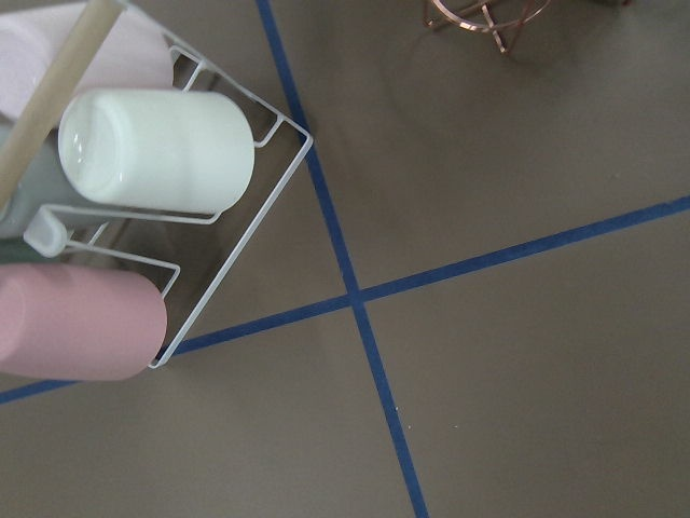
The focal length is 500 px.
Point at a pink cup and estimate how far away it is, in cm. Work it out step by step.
Location: (76, 323)
Edge pixels: (83, 267), (83, 379)
Span in pixels = 379 − 267 = 112 px
True span ≈ 6.9 cm
Depth = focal length × true span ÷ span in pixels = 500 × 6.9 ÷ 112 = 30.8 cm
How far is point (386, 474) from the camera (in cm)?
38.7
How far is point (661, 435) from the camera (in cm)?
35.6
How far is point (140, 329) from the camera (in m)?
0.323
